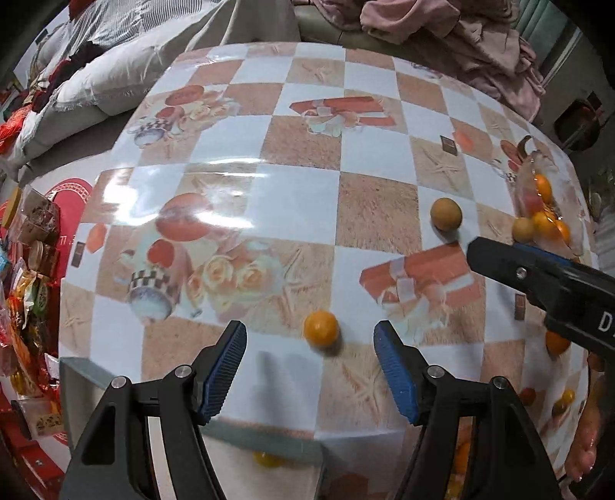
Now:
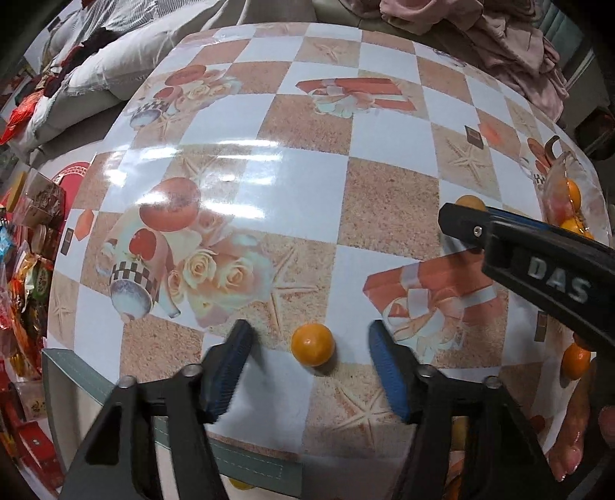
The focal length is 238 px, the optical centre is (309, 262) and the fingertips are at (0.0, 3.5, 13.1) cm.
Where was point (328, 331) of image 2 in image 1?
[333, 317]
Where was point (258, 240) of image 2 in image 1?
[269, 245]
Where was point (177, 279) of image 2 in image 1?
[197, 283]
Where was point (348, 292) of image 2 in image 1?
[347, 284]
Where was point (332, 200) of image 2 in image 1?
[328, 208]
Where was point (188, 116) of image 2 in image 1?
[193, 136]
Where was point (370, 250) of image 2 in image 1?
[363, 248]
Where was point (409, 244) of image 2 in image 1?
[394, 242]
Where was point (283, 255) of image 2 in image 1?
[291, 257]
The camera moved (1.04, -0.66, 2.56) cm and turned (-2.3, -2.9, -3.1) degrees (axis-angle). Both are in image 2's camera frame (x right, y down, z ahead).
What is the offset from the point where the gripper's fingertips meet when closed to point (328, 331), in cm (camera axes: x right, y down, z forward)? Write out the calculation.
Same point in image 1: (333, 317)
Lens distortion: too large to triangulate
Depth ~ 11.1 cm
Right of the camera = (x - centre x) * depth / focal length = (328 - 309) * 11.1 / 238 = 0.9 cm
Down from the camera = (y - centre y) * depth / focal length = (331 - 262) * 11.1 / 238 = 3.2 cm
Offset = (right, down, depth) - fingertips = (0.9, 3.2, 11.1) - (0.0, 3.5, 13.1) = (0.9, -0.3, -2.0) cm
Would the fingertips close on that exact spot? yes
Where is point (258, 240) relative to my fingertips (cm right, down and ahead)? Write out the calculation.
Same point in image 1: (269, 245)
Lens distortion: small
Without the rotation = (269, 245) rotated by (2.3, 2.9, 3.1) degrees = (282, 234)
Disparity in x = 282 - 258 = 24 px
Pixels from centre = 282 - 309 = -27 px
Depth = (focal length * move right - pixels from centre * move ahead) / disparity = (238 * 1.04 - (-27) * 2.56) / 24 = (247.52 - (-69.12)) / 24 = 316.64 / 24 = 13.2 cm
Right of the camera = (x - centre x) * depth / focal length = (258 - 309) * 13.2 / 238 = -2.8 cm
Down from the camera = (y - centre y) * depth / focal length = (240 - 262) * 13.2 / 238 = -1.2 cm
Offset = (right, down, depth) - fingertips = (-2.8, -1.2, 13.2) - (0.0, 3.5, 13.1) = (-2.8, -4.7, 0.1) cm
Would the fingertips close on that exact spot? no
